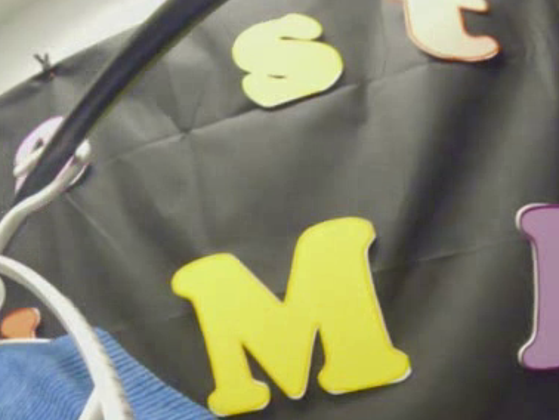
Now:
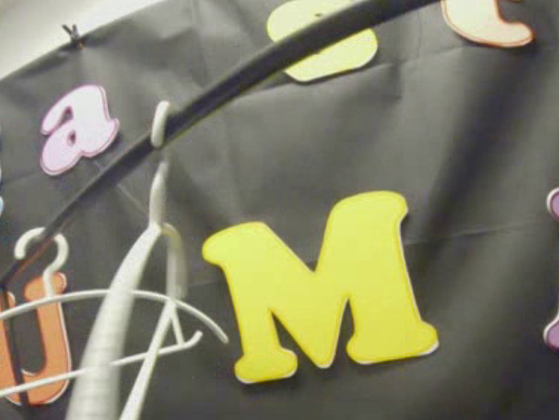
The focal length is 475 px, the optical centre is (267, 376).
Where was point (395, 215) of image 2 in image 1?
[362, 240]
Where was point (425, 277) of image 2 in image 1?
[395, 303]
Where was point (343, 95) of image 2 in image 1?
[309, 119]
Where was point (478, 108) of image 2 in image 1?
[444, 127]
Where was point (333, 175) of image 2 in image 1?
[299, 201]
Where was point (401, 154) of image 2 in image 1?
[367, 177]
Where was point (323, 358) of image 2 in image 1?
[295, 389]
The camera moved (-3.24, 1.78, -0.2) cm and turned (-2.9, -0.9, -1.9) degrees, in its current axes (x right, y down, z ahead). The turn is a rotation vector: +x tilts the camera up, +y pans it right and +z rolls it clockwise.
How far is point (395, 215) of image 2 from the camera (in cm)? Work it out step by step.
Match in image 1: (362, 240)
Lens distortion: too large to triangulate
Estimated depth ≈ 69.3 cm
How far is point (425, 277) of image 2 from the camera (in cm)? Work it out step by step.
Match in image 1: (395, 303)
Lens distortion: too large to triangulate
Estimated depth ≈ 70.1 cm
